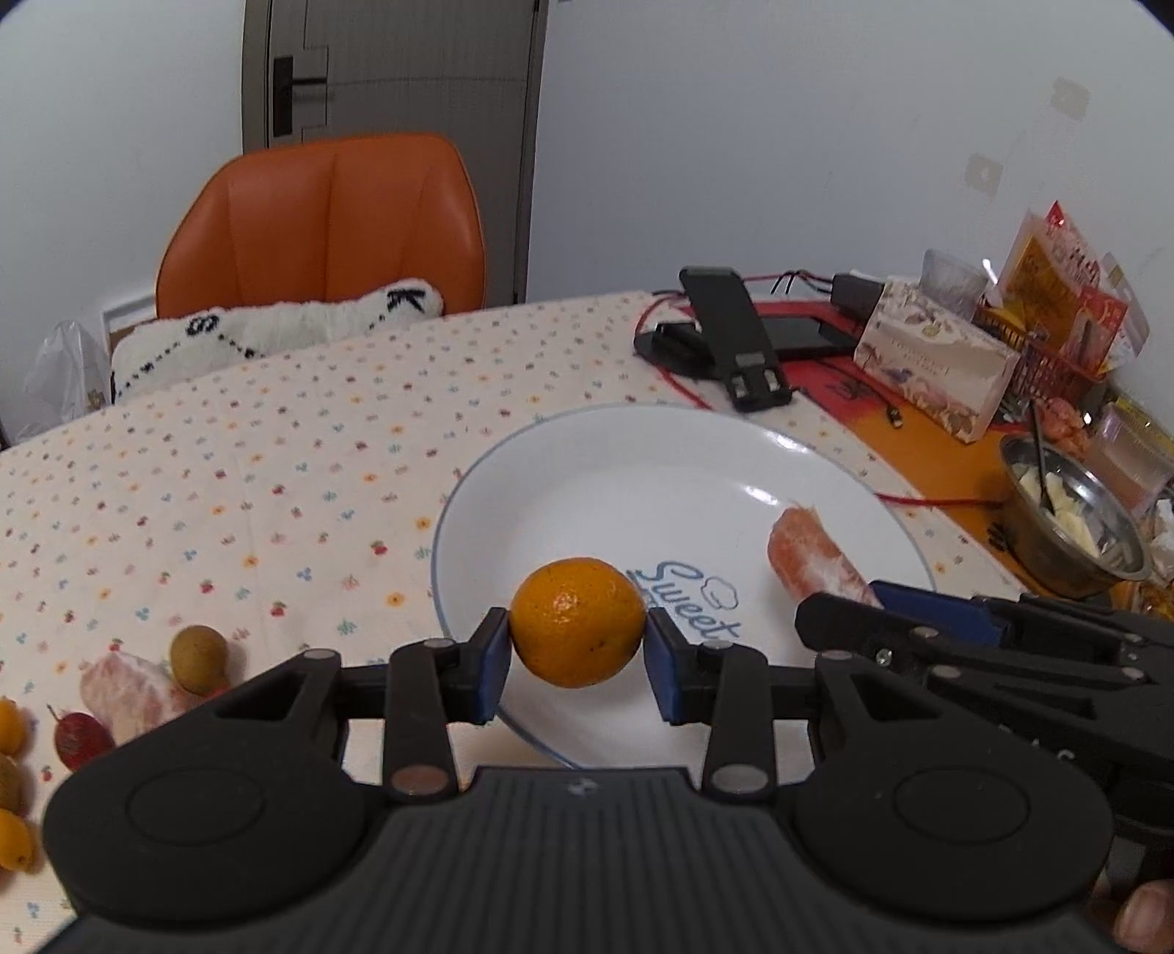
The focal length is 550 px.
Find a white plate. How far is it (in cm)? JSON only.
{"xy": [674, 494], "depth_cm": 26.8}
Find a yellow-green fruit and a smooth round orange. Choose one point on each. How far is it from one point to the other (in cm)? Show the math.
Yellow-green fruit: at (197, 647), depth: about 16.2 cm
Smooth round orange: at (577, 614), depth: about 13.5 cm
Gap across the image: about 14.5 cm
Depth gap = 16.2 - 13.5 = 2.7 cm
Distance = sqrt(gap across the image^2 + depth gap^2) = sqrt(14.5^2 + 2.7^2) = 14.7 cm
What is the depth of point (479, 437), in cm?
30.8
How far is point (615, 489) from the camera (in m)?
0.263
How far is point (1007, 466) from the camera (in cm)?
26.5
